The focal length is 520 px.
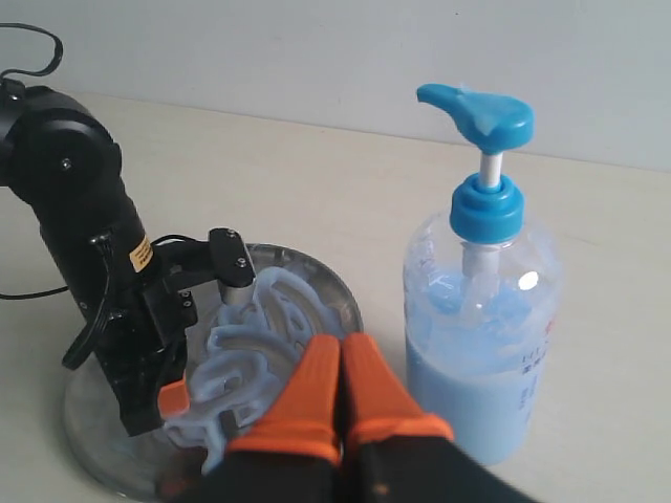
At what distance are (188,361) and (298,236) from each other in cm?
18.6

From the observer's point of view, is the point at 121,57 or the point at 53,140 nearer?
the point at 53,140

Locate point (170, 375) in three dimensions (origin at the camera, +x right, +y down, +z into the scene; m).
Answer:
(-0.113, 0.100, 0.359)

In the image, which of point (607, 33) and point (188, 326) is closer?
point (188, 326)

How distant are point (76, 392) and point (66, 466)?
0.193 ft

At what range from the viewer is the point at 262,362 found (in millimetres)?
430

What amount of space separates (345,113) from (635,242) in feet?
1.253

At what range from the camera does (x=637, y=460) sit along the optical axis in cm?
35.7

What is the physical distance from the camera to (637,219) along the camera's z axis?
52.9cm

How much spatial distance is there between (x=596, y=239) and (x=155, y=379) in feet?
1.392

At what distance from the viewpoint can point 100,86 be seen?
87.6cm

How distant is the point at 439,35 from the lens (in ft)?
1.906

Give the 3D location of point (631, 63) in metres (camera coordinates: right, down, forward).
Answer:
(0.296, -0.167, 0.519)

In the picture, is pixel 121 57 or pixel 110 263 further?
pixel 121 57

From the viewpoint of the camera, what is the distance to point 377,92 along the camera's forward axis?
2.173 ft

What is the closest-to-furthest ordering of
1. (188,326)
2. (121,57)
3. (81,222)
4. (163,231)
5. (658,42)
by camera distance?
(81,222) < (188,326) < (658,42) < (163,231) < (121,57)

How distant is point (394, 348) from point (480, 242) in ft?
0.704

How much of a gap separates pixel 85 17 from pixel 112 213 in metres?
0.604

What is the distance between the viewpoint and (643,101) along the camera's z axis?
539 millimetres

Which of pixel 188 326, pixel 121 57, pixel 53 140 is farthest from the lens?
pixel 121 57

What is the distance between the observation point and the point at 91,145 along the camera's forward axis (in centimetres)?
29.6

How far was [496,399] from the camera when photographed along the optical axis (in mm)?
301

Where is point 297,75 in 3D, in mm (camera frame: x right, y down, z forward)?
(-49, -208, 696)
